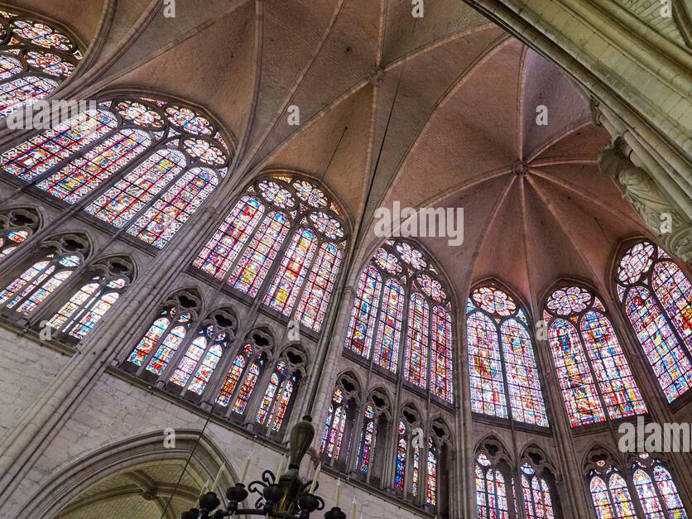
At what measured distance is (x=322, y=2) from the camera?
1697 centimetres

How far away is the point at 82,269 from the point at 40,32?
8.45m

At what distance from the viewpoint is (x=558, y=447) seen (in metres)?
14.1

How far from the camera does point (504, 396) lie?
50.8ft

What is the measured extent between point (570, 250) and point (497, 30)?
7549 mm

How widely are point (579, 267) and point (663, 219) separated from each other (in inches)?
505

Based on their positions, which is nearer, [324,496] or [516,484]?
[324,496]

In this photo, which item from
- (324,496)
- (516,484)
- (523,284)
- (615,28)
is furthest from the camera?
(523,284)

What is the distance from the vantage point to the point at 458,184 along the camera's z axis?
18.4 m

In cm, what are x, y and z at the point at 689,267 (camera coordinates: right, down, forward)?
(914, 22, 1414)

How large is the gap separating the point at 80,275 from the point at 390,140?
984 cm

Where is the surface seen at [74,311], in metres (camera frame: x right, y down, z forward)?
(-4.73, 0.93, 10.80)

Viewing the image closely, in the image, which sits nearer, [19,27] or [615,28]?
[615,28]

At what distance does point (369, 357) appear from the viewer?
14.2 meters

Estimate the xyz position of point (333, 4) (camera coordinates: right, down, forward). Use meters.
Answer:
(-0.31, -7.48, 16.93)

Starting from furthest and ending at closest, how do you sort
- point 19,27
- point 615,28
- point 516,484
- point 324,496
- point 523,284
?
point 523,284, point 19,27, point 516,484, point 324,496, point 615,28

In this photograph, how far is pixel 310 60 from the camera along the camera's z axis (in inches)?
681

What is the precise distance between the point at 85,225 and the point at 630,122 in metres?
10.4

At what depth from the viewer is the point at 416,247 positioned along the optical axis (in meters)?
18.7

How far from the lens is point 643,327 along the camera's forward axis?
51.2ft

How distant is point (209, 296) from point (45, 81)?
7039 millimetres

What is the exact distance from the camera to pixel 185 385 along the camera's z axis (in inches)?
432

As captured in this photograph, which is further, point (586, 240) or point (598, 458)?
point (586, 240)
